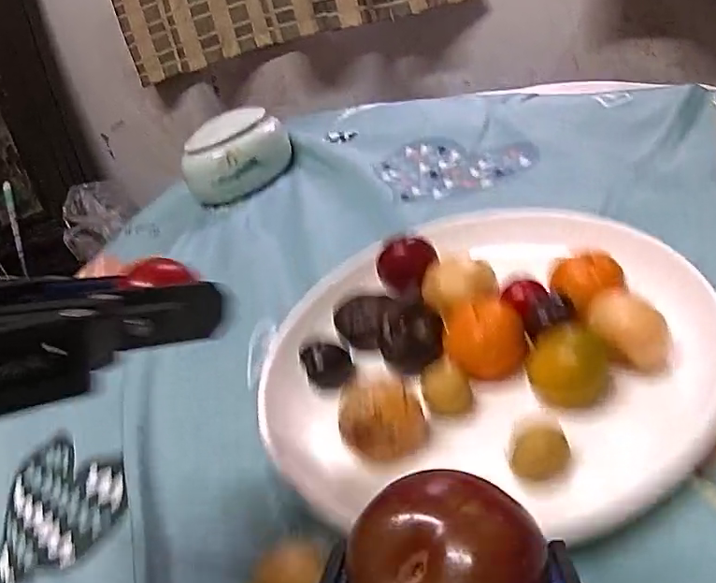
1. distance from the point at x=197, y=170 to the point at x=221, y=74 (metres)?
0.854
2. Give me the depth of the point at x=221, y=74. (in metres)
1.395
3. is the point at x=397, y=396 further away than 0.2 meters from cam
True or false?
True.
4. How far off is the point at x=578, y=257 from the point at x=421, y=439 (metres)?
0.136
